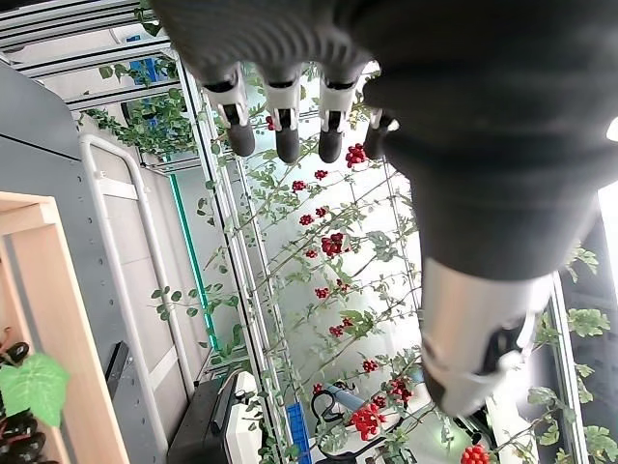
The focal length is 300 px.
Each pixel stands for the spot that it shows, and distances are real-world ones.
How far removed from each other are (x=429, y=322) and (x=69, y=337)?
379mm

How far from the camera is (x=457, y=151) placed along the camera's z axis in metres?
0.056

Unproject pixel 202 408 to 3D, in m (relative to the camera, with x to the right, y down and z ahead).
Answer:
(-0.623, 0.862, 1.652)

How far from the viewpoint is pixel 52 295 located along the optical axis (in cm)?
31.7

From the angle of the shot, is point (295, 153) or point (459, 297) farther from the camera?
point (295, 153)

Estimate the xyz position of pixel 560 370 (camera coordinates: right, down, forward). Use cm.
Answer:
(79.4, 39.3, 98.7)

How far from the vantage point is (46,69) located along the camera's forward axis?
915 millimetres

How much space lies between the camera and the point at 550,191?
53 mm

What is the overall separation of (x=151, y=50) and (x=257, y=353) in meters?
0.981

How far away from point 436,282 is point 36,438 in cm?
42.1

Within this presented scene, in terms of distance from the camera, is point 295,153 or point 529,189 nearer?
point 529,189

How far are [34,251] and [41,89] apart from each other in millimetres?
425

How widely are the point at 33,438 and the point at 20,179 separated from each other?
1.190 ft

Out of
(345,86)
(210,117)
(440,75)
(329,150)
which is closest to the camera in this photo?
(440,75)

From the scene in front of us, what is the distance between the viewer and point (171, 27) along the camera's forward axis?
2.78 inches

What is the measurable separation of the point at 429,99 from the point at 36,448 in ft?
1.436

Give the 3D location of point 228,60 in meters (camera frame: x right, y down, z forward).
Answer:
(-0.023, -0.049, 0.079)

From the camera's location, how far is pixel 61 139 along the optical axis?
579 millimetres

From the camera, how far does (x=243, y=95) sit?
0.403 feet

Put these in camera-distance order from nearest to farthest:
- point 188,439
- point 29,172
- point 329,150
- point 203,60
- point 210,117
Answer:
point 203,60 → point 329,150 → point 29,172 → point 210,117 → point 188,439

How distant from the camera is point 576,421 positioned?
0.963 metres

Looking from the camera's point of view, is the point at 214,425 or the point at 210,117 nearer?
the point at 210,117

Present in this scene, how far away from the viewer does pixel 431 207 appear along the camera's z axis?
0.064 m
